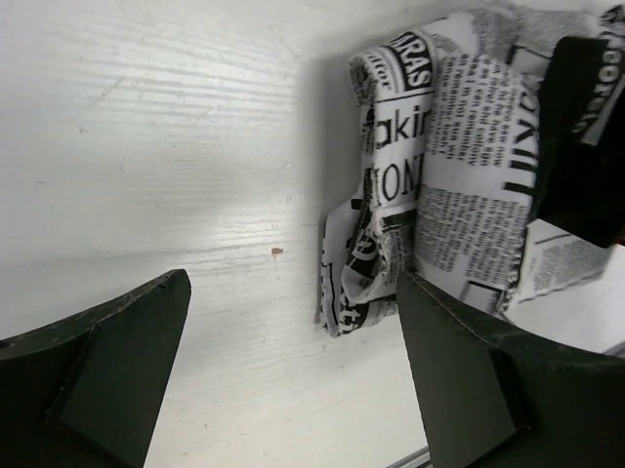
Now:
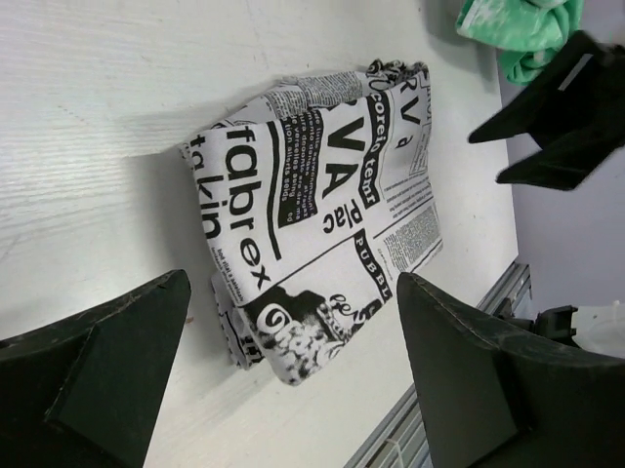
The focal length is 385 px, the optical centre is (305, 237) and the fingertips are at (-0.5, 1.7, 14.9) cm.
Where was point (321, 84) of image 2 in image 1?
[539, 19]
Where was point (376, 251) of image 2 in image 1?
[529, 260]
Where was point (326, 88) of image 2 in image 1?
[544, 26]
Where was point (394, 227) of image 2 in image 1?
[563, 239]
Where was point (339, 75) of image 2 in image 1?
[564, 13]
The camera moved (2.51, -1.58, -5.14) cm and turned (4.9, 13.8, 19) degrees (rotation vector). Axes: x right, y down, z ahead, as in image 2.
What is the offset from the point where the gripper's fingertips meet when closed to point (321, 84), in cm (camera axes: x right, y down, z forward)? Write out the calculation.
Same point in image 1: (539, 19)
Lens distortion: small
Corrected for the turn = (539, 19) rotated by (-4.9, -13.8, -19) degrees = (355, 35)
Disparity in y = 35 - 84 = -49 px
Pixels from centre = 35 - 237 = -202 px
Depth = (focal length * move down - pixels from centre * move ahead) / disparity = (385 * (-1.58) - (-202) * (-5.14)) / (-49) = (-608.3 - 1038.28) / (-49) = -1646.58 / (-49) = 33.6 cm
Right of the camera = (x - centre x) * depth / focal length = (321 - 305) * 33.6 / 385 = 1.4 cm
Down from the camera = (y - centre y) * depth / focal length = (84 - 237) * 33.6 / 385 = -13.4 cm
Offset = (right, down, depth) - fingertips = (1.4, -13.4, 33.6) - (-0.5, 1.7, 14.9) = (1.9, -15.1, 18.7) cm
Between the fingers? no
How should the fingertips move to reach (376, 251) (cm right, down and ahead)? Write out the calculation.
Same point in image 1: (529, 260)
Lens distortion: small
Corrected for the turn = (529, 260) rotated by (-4.9, -13.8, -19) degrees = (421, 236)
Disparity in x = 421 - 376 = 45 px
Pixels from centre = 421 - 305 = 116 px
Depth = (focal length * move right - pixels from centre * move ahead) / disparity = (385 * 2.51 - 116 * (-5.14)) / 45 = (966.35 - (-596.24)) / 45 = 1562.59 / 45 = 34.7 cm
Right of the camera = (x - centre x) * depth / focal length = (376 - 305) * 34.7 / 385 = 6.4 cm
Down from the camera = (y - centre y) * depth / focal length = (251 - 237) * 34.7 / 385 = 1.3 cm
Offset = (right, down, depth) - fingertips = (6.4, 1.3, 34.7) - (-0.5, 1.7, 14.9) = (6.9, -0.4, 19.8) cm
Between the fingers? no
